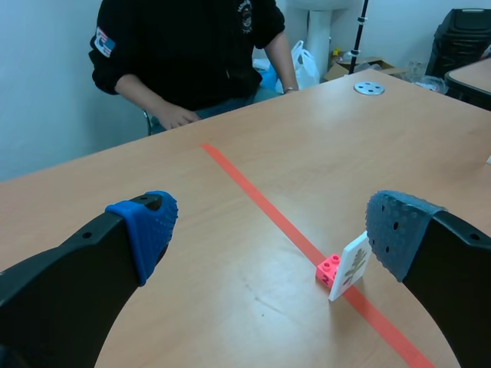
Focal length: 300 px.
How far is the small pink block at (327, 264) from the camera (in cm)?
35.4
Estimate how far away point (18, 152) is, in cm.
84.3
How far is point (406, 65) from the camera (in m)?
2.408
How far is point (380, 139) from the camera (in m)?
0.599
